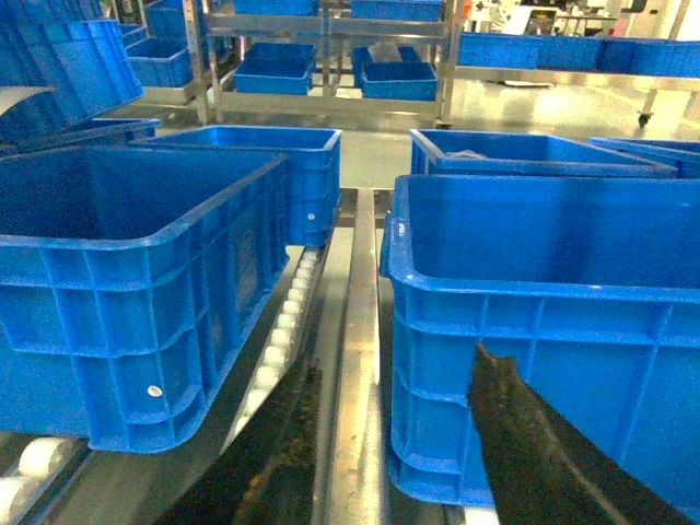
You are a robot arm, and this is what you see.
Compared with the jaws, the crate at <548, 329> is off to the right.
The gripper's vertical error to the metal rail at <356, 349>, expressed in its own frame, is 8.8 inches down.
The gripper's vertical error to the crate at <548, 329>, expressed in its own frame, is 3.0 inches down.
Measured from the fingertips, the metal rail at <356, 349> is 13.8 inches away.
